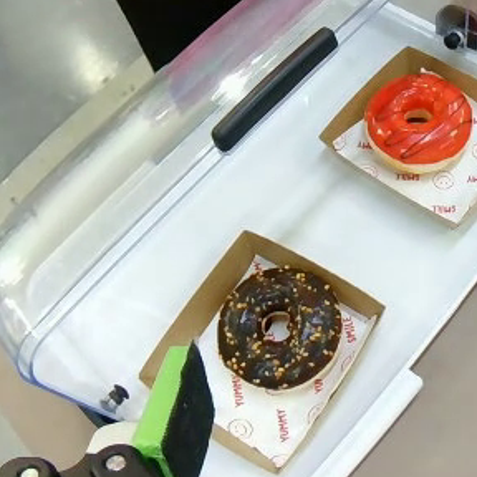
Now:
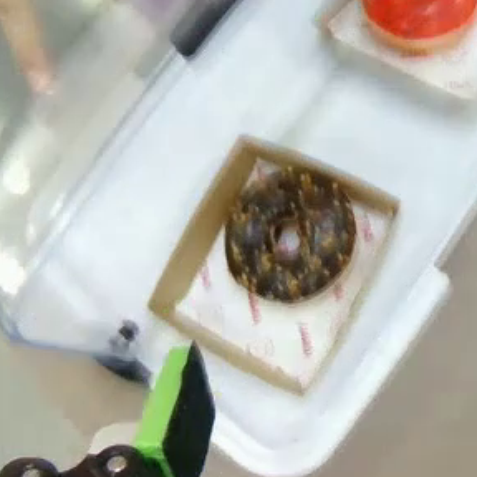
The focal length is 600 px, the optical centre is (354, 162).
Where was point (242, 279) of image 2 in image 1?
[231, 362]
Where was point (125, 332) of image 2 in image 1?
[114, 395]
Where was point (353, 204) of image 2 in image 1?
[341, 306]
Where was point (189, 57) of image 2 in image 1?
[225, 152]
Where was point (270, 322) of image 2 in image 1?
[252, 405]
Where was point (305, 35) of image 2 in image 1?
[312, 149]
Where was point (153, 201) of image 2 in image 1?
[152, 282]
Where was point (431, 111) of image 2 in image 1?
[418, 230]
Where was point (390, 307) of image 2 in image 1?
[366, 401]
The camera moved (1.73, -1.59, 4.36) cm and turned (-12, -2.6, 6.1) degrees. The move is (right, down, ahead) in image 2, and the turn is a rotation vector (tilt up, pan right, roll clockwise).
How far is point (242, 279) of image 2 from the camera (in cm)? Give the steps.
Match in image 1: (231, 362)
Lens distortion: too large to triangulate
Estimated depth ≈ 38.8 cm
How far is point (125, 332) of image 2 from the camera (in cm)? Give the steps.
Match in image 1: (114, 395)
Lens distortion: too large to triangulate
Estimated depth ≈ 37.6 cm
